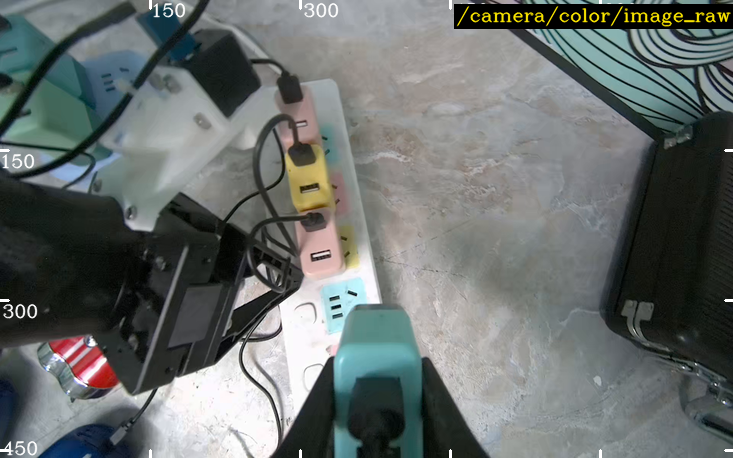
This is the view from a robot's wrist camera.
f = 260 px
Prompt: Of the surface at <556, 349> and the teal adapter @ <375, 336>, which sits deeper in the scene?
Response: The surface at <556, 349>.

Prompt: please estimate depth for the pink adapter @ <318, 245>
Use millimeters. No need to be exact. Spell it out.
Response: One hundred sixty-five millimetres.

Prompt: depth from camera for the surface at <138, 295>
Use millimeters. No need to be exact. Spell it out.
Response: One hundred six millimetres.

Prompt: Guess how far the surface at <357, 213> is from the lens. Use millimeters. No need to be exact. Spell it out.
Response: Two hundred seventeen millimetres.

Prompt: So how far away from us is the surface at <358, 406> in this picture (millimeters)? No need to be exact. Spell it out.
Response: Sixty-five millimetres.

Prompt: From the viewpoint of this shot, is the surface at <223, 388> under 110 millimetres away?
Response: No.

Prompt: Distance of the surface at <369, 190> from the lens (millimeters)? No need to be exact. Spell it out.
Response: Two hundred fifty-four millimetres.

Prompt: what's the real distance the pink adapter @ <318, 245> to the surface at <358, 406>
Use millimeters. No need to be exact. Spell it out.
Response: One hundred nine millimetres.

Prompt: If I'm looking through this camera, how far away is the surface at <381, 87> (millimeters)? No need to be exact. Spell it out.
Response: Two hundred seventy-six millimetres.

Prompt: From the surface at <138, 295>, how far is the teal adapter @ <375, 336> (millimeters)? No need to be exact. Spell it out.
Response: One hundred two millimetres.

